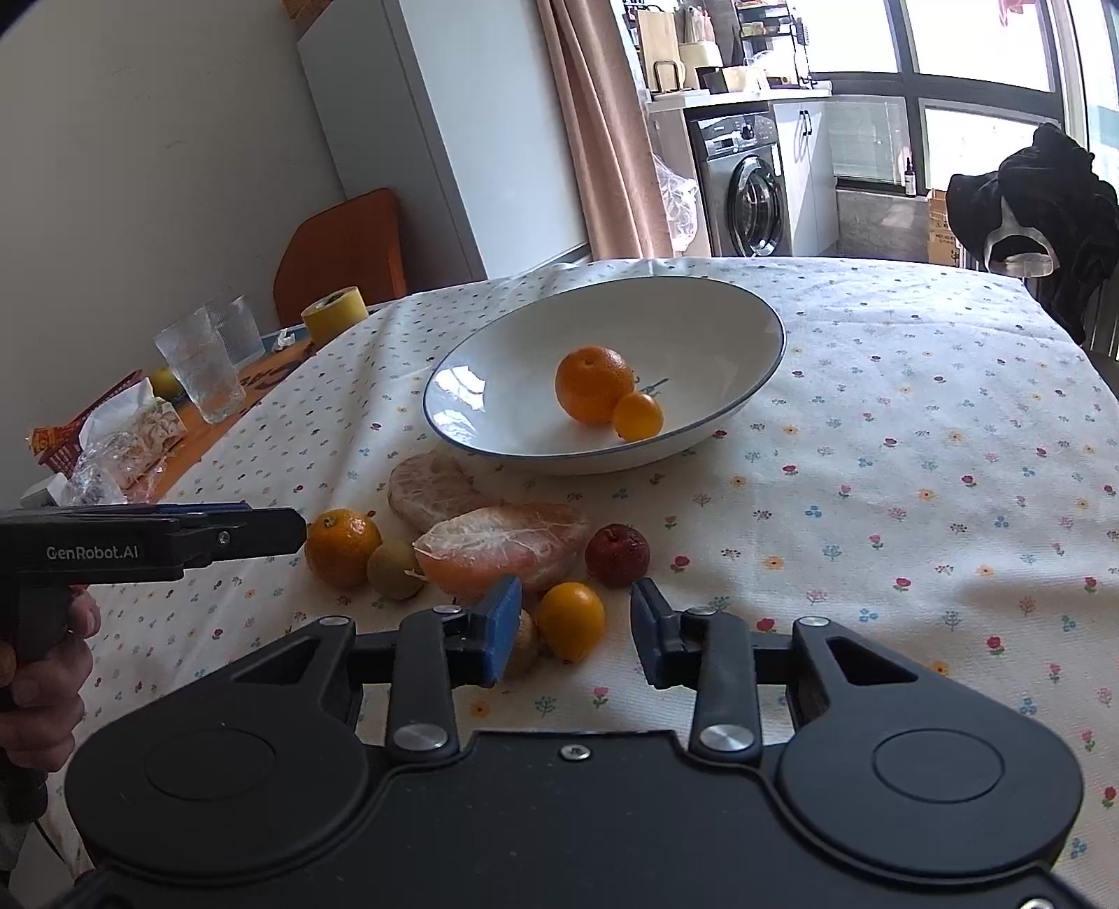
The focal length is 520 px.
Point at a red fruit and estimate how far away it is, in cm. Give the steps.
Pixel: (615, 550)
Edge pixels: (592, 536), (644, 575)
Span in the image = sqrt((644 - 592)**2 + (575 - 536)**2) = 65 px
Physical span ~ 2.5 cm
Distance = focal length * physical span / span in the image = 520 * 2.5 / 65 = 20.0 cm
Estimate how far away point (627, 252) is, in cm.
123.7
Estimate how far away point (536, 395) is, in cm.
32.5
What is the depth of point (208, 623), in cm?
23.3
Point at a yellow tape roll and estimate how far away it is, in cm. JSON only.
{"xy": [340, 310], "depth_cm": 56.0}
